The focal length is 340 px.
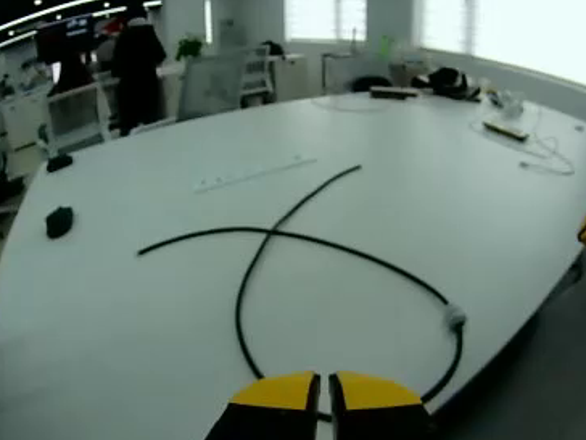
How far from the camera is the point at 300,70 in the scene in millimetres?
3089

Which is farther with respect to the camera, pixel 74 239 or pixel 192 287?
pixel 74 239

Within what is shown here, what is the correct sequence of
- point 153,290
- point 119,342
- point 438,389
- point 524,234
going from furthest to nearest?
1. point 524,234
2. point 153,290
3. point 119,342
4. point 438,389

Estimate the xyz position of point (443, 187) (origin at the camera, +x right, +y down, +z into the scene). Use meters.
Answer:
(0.234, -0.051, 0.494)

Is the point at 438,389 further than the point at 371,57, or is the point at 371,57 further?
the point at 371,57

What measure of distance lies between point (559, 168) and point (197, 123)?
0.81m

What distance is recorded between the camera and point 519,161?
58.5 centimetres

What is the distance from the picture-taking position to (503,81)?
1.29 metres

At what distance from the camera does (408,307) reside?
315mm

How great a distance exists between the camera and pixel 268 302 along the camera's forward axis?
327 mm

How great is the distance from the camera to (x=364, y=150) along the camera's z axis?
1.953 ft

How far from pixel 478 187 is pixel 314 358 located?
401 millimetres

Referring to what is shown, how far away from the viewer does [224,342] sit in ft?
0.95

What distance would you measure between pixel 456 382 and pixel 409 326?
2.85 inches

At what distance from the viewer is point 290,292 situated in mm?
336

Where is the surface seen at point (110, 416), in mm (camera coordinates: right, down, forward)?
(-157, 162, 220)

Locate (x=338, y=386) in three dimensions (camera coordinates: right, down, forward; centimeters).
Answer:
(1.3, 5.1, 9.6)

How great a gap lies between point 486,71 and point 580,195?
1183mm

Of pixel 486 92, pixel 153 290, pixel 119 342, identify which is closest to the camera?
pixel 119 342

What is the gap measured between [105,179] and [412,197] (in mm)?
506

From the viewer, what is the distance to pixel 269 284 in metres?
0.34

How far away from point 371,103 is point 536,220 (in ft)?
1.73
